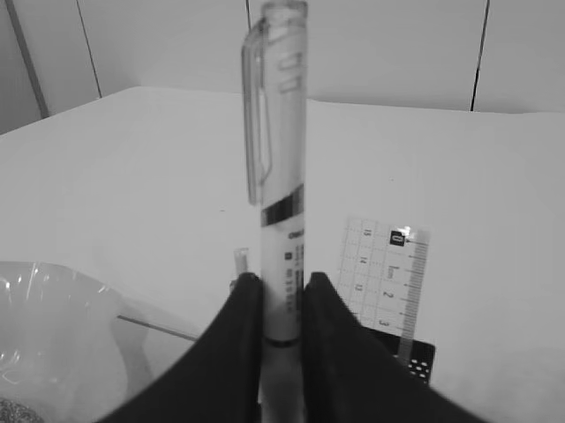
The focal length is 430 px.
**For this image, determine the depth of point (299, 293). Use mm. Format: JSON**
{"value_mm": 110}

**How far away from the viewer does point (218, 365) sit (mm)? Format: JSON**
{"value_mm": 75}

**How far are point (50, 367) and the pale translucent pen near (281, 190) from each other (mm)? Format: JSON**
{"value_mm": 242}

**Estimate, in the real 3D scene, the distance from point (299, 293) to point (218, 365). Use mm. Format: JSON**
{"value_mm": 38}

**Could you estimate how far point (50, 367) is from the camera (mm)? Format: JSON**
{"value_mm": 269}

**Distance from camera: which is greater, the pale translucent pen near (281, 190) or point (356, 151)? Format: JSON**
{"value": "point (356, 151)"}

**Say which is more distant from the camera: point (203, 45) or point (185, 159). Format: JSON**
{"value": "point (203, 45)"}

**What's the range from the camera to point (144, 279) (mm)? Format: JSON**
{"value_mm": 356}

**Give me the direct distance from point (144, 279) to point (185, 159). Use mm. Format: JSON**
{"value_mm": 250}

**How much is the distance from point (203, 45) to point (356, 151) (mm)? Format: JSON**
{"value_mm": 451}

